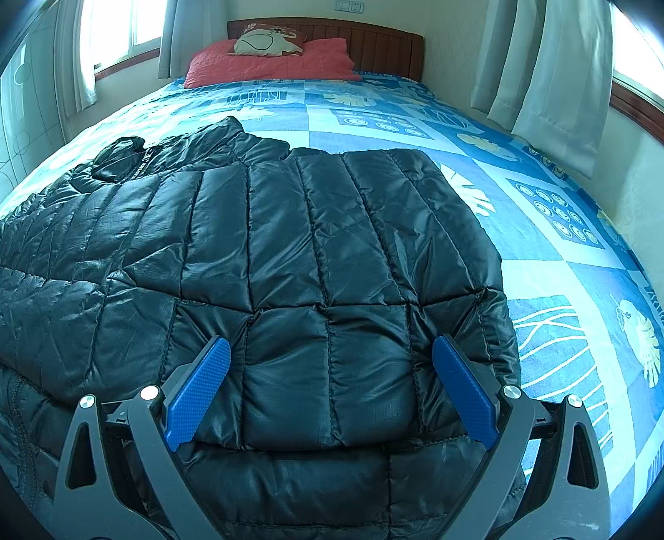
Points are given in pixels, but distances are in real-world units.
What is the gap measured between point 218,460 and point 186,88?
1306 millimetres

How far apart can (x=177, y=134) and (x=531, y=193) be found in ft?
1.794

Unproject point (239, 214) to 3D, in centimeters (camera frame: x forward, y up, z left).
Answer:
(14.7, 3.3, 5.6)

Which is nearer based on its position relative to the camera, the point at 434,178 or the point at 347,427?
the point at 347,427

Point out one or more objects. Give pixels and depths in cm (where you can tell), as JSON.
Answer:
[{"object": "black quilted puffer jacket", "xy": [311, 241], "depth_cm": 13.5}, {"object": "blue patterned bedsheet", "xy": [561, 270]}, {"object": "wooden headboard", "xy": [373, 41]}, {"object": "red pillow", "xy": [269, 61], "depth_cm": 83.1}]

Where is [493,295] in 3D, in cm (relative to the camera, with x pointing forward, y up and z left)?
(10.6, -1.2, -7.8)

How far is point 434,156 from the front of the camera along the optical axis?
0.989 feet

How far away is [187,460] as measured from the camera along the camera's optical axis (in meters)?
0.070

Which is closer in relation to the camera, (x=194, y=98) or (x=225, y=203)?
(x=225, y=203)

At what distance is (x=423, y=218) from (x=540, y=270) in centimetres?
13.0

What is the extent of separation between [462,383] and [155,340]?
0.415 ft

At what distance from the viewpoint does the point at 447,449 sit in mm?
77

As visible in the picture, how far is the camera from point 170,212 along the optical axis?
0.463 ft

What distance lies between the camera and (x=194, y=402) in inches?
2.70

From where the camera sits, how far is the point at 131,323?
0.094 m

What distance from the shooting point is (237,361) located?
3.89 inches

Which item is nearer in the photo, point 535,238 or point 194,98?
point 535,238

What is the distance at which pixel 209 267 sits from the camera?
121 mm
